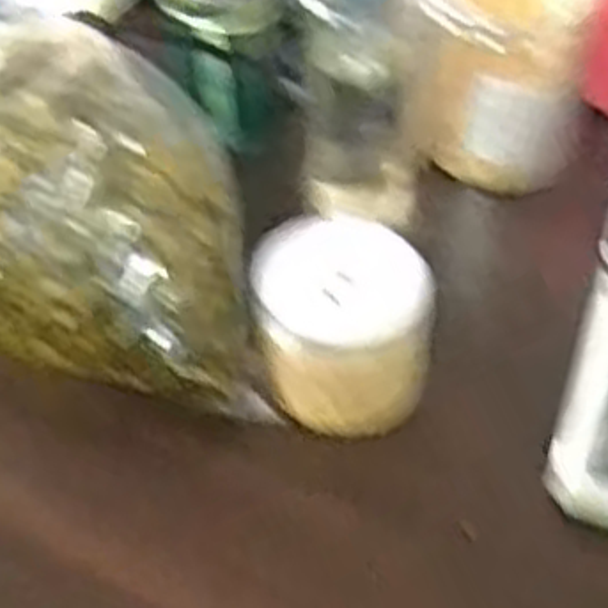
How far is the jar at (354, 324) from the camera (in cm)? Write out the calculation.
Opposite edges: (344, 213), (344, 437)
Real size: about 11.6 cm
Apparent size = 437 - 213 = 224 px
Focal length: about 1270 px
Depth = focal length * real size / apparent size = 1270 * 11.6 / 224 = 65.8 cm
